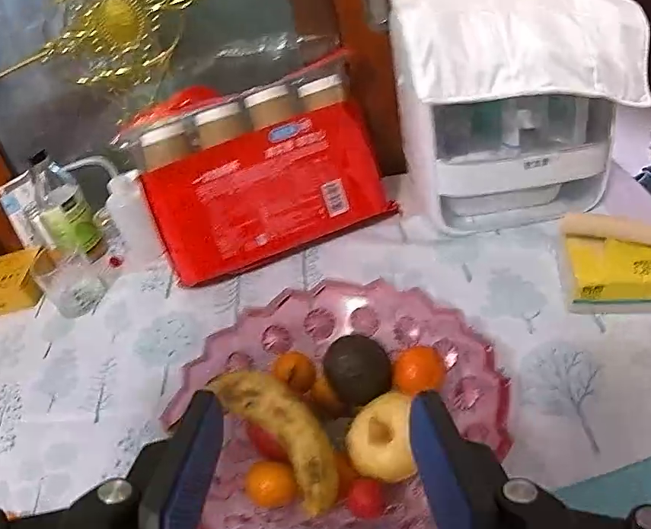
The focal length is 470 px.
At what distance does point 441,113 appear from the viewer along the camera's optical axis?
0.453m

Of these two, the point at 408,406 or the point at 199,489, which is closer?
the point at 199,489

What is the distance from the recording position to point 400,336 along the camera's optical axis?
0.424m

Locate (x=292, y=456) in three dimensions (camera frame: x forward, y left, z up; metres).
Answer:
(0.310, 0.023, -0.136)

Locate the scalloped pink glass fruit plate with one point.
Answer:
(474,358)

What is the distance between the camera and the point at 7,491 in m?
0.383

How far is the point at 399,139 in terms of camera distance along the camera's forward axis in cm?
67.6

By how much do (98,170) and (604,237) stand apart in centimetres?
67.6

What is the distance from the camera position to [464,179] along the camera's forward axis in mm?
493

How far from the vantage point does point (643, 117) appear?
2.158m

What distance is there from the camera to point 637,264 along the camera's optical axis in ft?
1.328

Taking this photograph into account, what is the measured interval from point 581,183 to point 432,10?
0.296 meters

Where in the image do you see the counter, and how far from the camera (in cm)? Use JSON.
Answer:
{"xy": [71, 388], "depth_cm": 48.8}

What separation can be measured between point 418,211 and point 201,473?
1.841 ft

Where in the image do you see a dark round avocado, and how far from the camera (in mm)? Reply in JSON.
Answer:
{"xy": [356, 365], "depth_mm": 357}

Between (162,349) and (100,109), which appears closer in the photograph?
(162,349)

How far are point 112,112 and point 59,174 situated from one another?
13.0cm

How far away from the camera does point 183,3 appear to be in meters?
0.555

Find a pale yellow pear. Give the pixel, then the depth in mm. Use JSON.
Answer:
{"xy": [383, 438], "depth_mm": 329}

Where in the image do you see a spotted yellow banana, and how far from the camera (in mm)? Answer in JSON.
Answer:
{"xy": [291, 434], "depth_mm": 309}

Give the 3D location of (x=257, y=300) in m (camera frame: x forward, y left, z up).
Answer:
(0.550, 0.081, -0.043)

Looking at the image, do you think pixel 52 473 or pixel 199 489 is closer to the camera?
pixel 199 489
